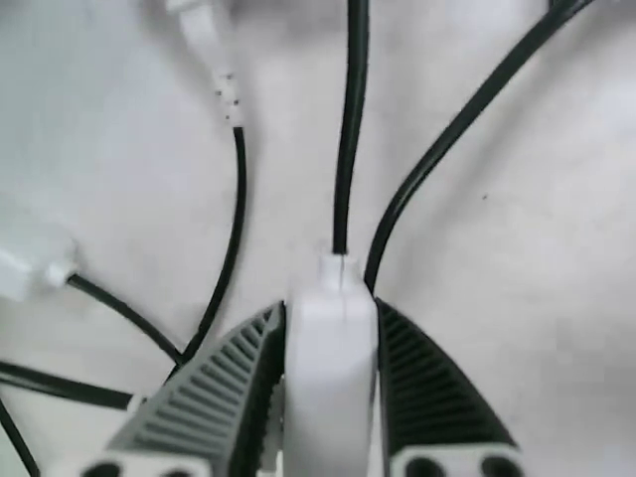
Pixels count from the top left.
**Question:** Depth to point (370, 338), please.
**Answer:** 109 mm from the camera.

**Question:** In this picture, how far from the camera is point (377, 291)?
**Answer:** The depth is 153 mm.

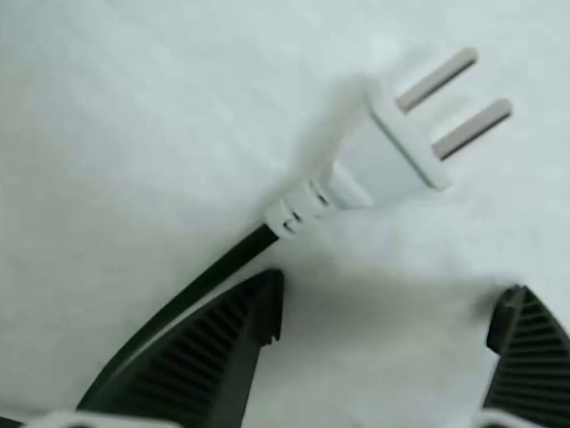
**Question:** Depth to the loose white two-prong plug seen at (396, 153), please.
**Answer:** 89 mm from the camera.

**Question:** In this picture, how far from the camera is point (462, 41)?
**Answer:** The depth is 88 mm.

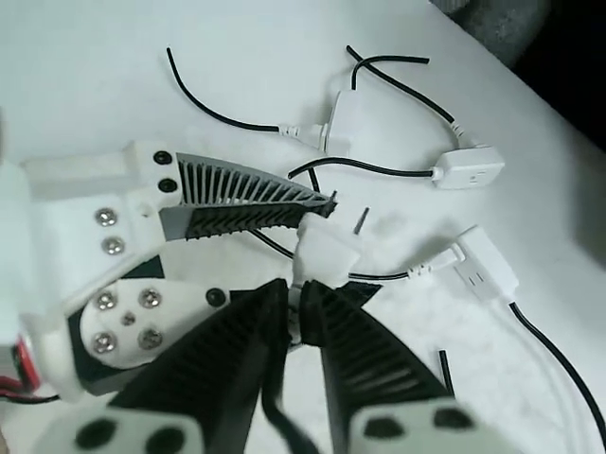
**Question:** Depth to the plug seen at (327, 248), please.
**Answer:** 144 mm from the camera.

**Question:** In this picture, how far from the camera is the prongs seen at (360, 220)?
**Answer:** The depth is 314 mm.

